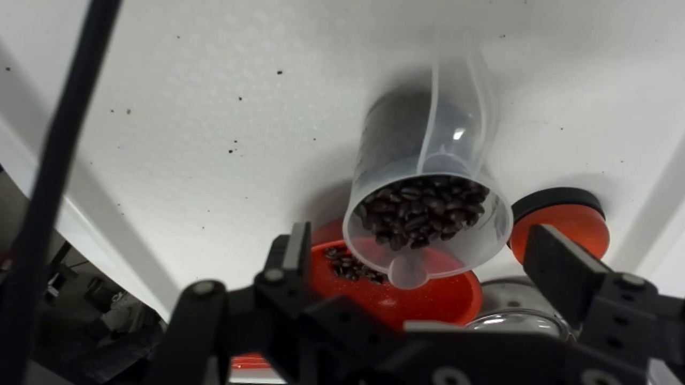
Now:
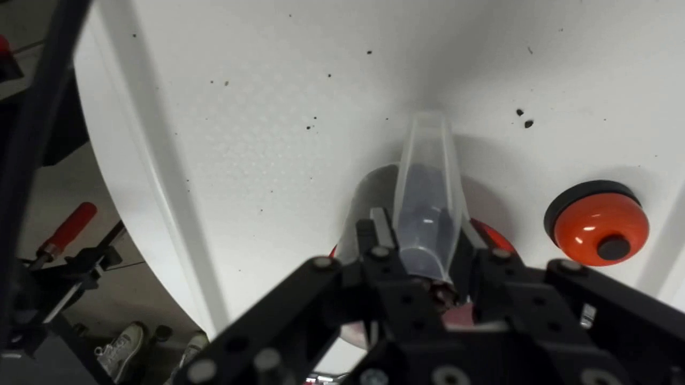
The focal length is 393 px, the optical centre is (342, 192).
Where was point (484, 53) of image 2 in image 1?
[415, 66]
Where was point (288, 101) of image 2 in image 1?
[202, 126]
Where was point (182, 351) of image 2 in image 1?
hidden
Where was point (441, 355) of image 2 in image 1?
on the gripper
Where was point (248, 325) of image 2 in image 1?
on the gripper
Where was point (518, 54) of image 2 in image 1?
[455, 65]
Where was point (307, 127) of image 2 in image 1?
[229, 151]
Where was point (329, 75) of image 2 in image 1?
[241, 97]
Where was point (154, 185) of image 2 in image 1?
[81, 217]
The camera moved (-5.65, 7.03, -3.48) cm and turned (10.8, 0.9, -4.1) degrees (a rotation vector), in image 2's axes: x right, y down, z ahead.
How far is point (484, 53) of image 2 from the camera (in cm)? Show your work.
Match in image 1: (415, 66)
Lens distortion: small
With the camera's turn undone = (415, 66) rotated by (-10.8, -0.9, 4.1) degrees = (412, 149)
Parallax in y = 149 - 53 = 96 px
Pixels from centre = 149 - 192 = -43 px
Depth = (focal length * move down - pixels from centre * move ahead) / parallax = (393 * 7.03 - (-43) * (-3.48)) / 96 = (2762.79 - 149.64) / 96 = 2613.15 / 96 = 27.2 cm
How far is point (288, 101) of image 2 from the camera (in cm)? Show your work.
Match in image 1: (202, 126)
Lens distortion: small
With the camera's turn undone = (202, 126) rotated by (-10.8, -0.9, 4.1) degrees = (200, 191)
Parallax in y = 191 - 101 = 90 px
Pixels from centre = 191 - 192 = -1 px
Depth = (focal length * move down - pixels from centre * move ahead) / parallax = (393 * 7.03 - (-1) * (-3.48)) / 90 = (2762.79 - 3.48) / 90 = 2759.31 / 90 = 30.7 cm
